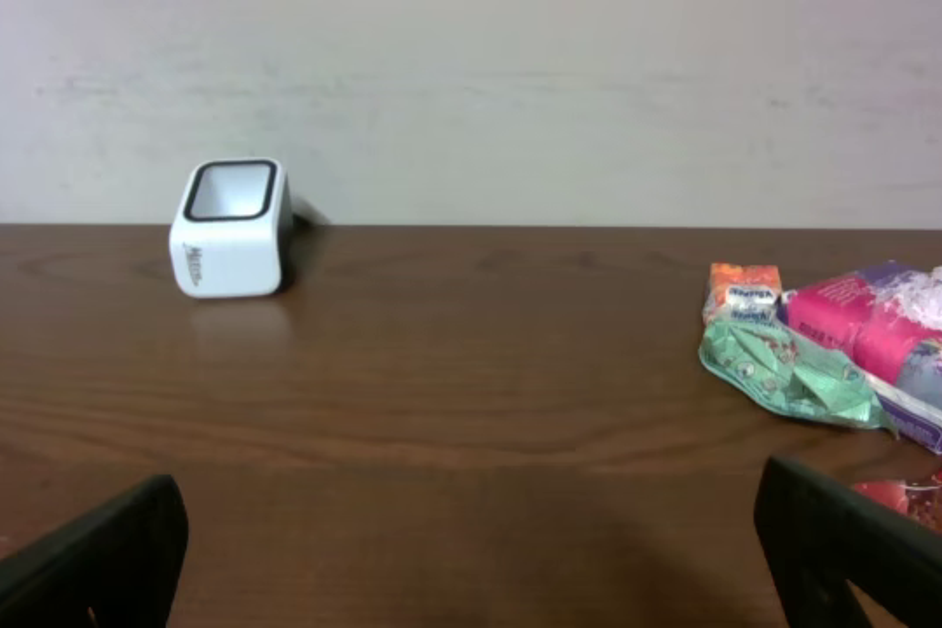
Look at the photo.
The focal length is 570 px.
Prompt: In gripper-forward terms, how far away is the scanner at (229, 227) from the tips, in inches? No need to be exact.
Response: About 15in.

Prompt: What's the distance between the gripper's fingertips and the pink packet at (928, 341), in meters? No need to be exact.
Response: I'd put it at 0.36m.

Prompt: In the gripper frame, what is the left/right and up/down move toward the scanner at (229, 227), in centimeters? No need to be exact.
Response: The gripper should go 19cm left and 6cm down.

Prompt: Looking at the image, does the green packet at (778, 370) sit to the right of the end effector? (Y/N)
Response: Y

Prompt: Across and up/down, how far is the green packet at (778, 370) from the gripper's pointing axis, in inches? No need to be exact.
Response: Go 8in right and 4in down.

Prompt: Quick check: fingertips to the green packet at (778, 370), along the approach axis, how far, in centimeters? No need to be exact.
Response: 23cm from the fingertips.

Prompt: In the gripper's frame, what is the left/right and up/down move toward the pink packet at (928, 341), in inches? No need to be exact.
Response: The gripper should go 11in right and 3in down.

